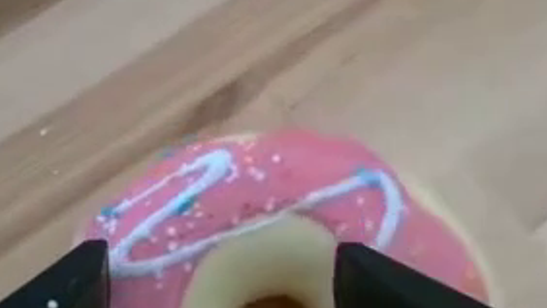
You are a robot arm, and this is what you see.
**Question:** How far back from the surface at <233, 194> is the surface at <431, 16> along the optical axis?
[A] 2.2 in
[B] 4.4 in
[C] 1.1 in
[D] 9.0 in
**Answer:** [A] 2.2 in

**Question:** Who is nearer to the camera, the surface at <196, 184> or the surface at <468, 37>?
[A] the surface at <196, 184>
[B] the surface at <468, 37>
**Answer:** [A] the surface at <196, 184>

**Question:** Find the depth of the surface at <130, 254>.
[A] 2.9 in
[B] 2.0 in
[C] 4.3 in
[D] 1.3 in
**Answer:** [C] 4.3 in

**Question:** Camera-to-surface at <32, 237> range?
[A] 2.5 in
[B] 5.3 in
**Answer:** [B] 5.3 in

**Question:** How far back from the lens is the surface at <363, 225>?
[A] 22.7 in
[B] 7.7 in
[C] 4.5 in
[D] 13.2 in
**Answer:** [C] 4.5 in

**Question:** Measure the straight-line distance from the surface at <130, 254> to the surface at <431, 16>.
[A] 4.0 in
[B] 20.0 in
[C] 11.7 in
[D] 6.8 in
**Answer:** [A] 4.0 in

